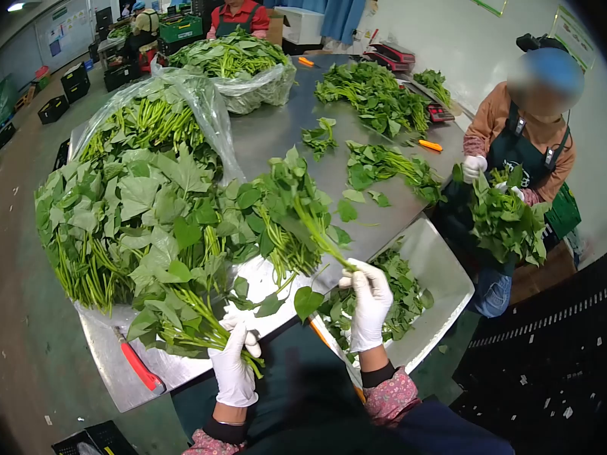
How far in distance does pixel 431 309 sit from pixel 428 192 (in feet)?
1.860

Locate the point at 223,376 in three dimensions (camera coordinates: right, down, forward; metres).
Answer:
(-0.114, 0.218, 0.275)

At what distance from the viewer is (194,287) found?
0.349m

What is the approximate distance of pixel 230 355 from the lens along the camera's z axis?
0.286 metres

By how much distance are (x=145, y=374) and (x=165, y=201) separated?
14.62 inches

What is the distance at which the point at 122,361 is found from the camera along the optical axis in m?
0.338

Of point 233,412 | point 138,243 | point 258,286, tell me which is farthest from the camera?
point 258,286

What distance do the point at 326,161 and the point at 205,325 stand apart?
66.3cm

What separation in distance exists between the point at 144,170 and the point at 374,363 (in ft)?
1.700

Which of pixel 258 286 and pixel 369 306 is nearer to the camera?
pixel 369 306

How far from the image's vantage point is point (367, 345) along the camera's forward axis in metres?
0.330

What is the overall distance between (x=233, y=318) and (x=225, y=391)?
117 mm

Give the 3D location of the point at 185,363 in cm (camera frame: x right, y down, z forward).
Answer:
(-24.6, 29.1, 38.8)

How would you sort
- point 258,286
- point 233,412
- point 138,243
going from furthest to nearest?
point 258,286, point 138,243, point 233,412

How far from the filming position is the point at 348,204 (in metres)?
0.663

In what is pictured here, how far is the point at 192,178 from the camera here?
0.397 metres

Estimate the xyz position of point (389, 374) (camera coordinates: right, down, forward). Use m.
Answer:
(0.155, 0.258, 0.331)

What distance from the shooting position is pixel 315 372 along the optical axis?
461mm

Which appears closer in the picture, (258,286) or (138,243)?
(138,243)

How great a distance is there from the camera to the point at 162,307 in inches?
9.68

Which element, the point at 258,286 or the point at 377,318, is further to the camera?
the point at 258,286

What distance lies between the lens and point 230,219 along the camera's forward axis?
526mm

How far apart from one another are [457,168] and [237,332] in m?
0.620
